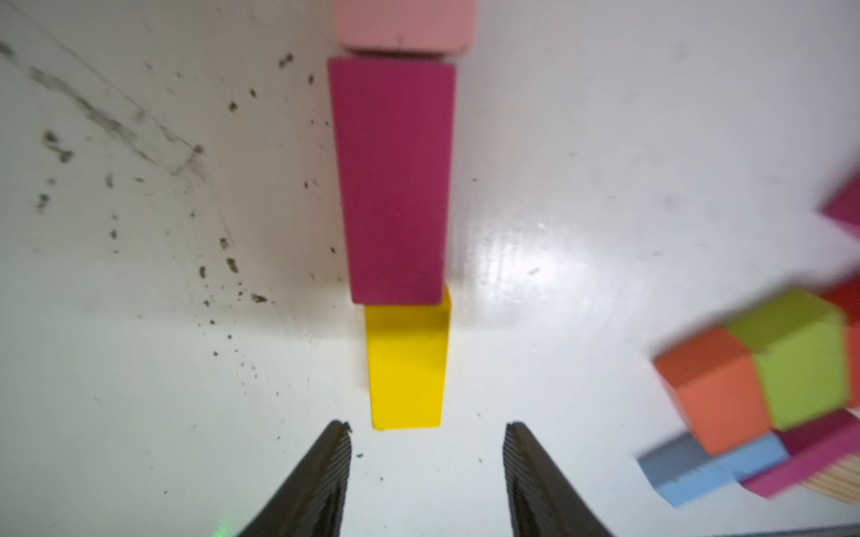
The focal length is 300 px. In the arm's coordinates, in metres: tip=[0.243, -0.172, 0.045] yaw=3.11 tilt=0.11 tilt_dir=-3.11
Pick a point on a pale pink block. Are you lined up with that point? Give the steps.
Pale pink block: at (402, 23)
Spot straight below the gripper: (423, 389)
Error right in the image ≈ -0.004 m
Error up in the image ≈ 0.103 m
Image right, in the arm's axes = (cos(yaw), sin(yaw)) = (cos(3.11), sin(3.11)) = (-1.000, 0.032)
Image up, in the arm's axes = (-sin(yaw), cos(yaw)) = (-0.032, -1.000)
Move = error right × image right + error up × image up = -0.004 × (-1.000, 0.032) + 0.103 × (-0.032, -1.000) = (0.001, -0.103) m
Target = tip + move = (0.243, -0.172) + (0.001, -0.103) = (0.244, -0.275) m
Distance to move = √(0.001² + (-0.103)²) = 0.103 m
Lined up (within 0.02 m)? 0.103 ≥ 0.02, so no
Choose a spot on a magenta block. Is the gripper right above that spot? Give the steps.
Magenta block: at (393, 182)
Spot straight below the gripper: (423, 389)
Error right in the image ≈ -0.007 m
Error up in the image ≈ 0.072 m
Image right, in the arm's axes = (cos(yaw), sin(yaw)) = (cos(3.11), sin(3.11)) = (-1.000, 0.032)
Image up, in the arm's axes = (-sin(yaw), cos(yaw)) = (-0.032, -1.000)
Move = error right × image right + error up × image up = -0.007 × (-1.000, 0.032) + 0.072 × (-0.032, -1.000) = (0.005, -0.072) m
Target = tip + move = (0.243, -0.172) + (0.005, -0.072) = (0.248, -0.244) m
Distance to move = √(0.005² + (-0.072)²) = 0.072 m
Lined up (within 0.02 m)? 0.072 ≥ 0.02, so no
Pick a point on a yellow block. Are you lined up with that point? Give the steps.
Yellow block: at (405, 367)
Spot straight below the gripper: (423, 389)
Error right in the image ≈ -0.006 m
Error up in the image ≈ 0.011 m
Image right, in the arm's axes = (cos(yaw), sin(yaw)) = (cos(3.11), sin(3.11)) = (-1.000, 0.032)
Image up, in the arm's axes = (-sin(yaw), cos(yaw)) = (-0.032, -1.000)
Move = error right × image right + error up × image up = -0.006 × (-1.000, 0.032) + 0.011 × (-0.032, -1.000) = (0.006, -0.011) m
Target = tip + move = (0.243, -0.172) + (0.006, -0.011) = (0.249, -0.183) m
Distance to move = √(0.006² + (-0.011)²) = 0.013 m
Lined up (within 0.02 m)? 0.013 < 0.02, so yes
